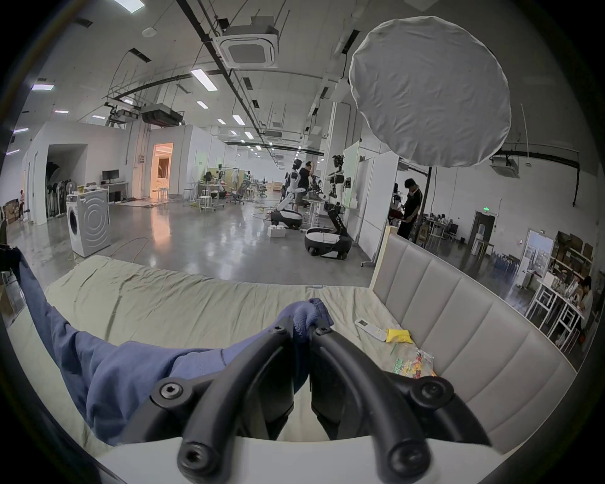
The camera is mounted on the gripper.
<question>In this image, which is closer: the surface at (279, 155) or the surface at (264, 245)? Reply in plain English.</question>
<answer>Pretty sure it's the surface at (264, 245).</answer>
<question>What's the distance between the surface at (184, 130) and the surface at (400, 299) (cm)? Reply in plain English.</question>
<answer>About 792 cm apart.</answer>
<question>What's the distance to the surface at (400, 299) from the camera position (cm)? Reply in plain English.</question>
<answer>Its depth is about 73 cm.</answer>
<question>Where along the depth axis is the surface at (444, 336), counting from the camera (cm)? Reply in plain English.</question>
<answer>Looks like 44 cm.</answer>
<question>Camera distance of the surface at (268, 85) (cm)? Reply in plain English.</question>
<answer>481 cm.</answer>
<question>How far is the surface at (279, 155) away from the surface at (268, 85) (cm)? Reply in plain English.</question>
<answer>roughly 288 cm</answer>
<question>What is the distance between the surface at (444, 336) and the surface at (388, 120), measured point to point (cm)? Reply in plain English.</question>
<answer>Roughly 102 cm.</answer>
